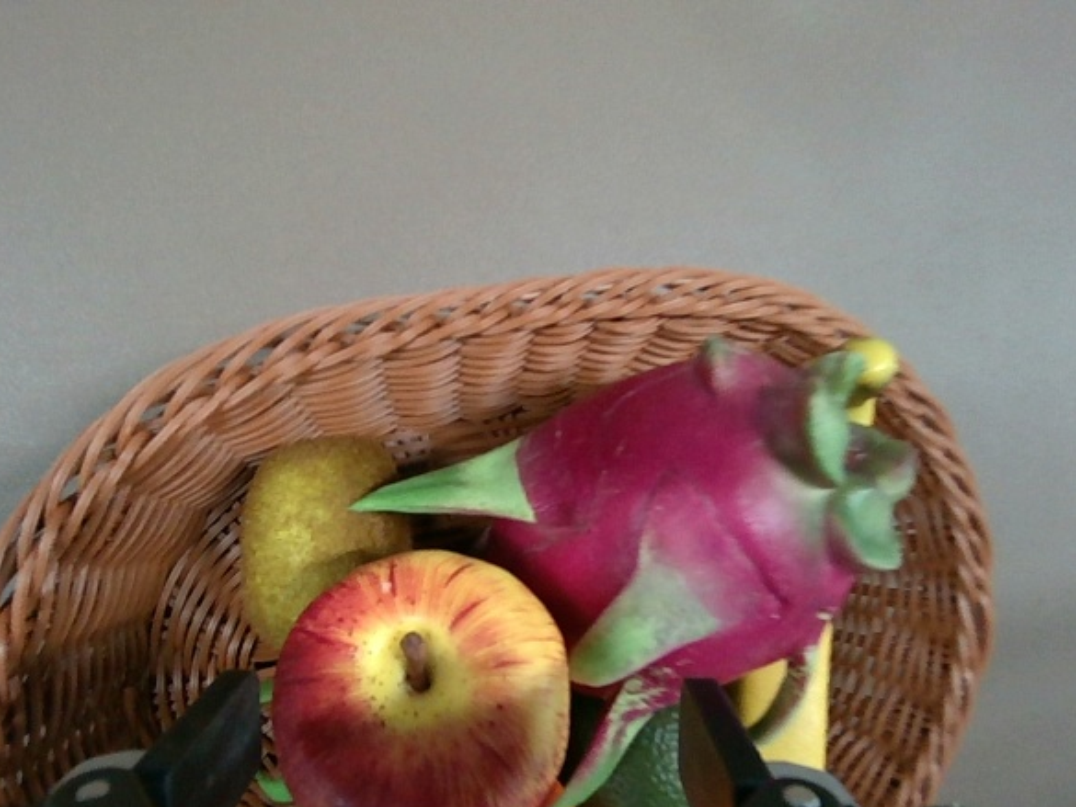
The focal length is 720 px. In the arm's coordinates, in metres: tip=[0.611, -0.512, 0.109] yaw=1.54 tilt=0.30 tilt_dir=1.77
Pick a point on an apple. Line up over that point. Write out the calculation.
Apple: pixel (422, 693)
Spot straight below the gripper: (470, 718)
Error right in the image ≈ -0.011 m
Error up in the image ≈ 0.009 m
Image right, in the arm's axes = (cos(yaw), sin(yaw)) = (cos(1.54), sin(1.54)) = (0.031, 1.000)
Image up, in the arm's axes = (-sin(yaw), cos(yaw)) = (-1.000, 0.031)
Move = error right · image right + error up · image up = -0.011 · (0.031, 1.000) + 0.009 · (-1.000, 0.031) = (-0.009, -0.011) m
New position = tip + move = (0.611, -0.512) + (-0.009, -0.011) = (0.602, -0.523) m
Length of the move = √((-0.009)² + (-0.011)²) = 0.014 m
Lined up already (within 0.02 m)? 0.014 < 0.02, so yes
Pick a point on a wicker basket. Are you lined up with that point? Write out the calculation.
Wicker basket: pixel (102, 616)
Spot straight below the gripper: (470, 718)
Error right in the image ≈ -0.093 m
Error up in the image ≈ 0.014 m
Image right, in the arm's axes = (cos(yaw), sin(yaw)) = (cos(1.54), sin(1.54)) = (0.031, 1.000)
Image up, in the arm's axes = (-sin(yaw), cos(yaw)) = (-1.000, 0.031)
Move = error right · image right + error up · image up = -0.093 · (0.031, 1.000) + 0.014 · (-1.000, 0.031) = (-0.017, -0.093) m
New position = tip + move = (0.611, -0.512) + (-0.017, -0.093) = (0.594, -0.605) m
Length of the move = √((-0.017)² + (-0.093)²) = 0.095 m
Lined up (within 0.02 m)? 0.095 ≥ 0.02, so no
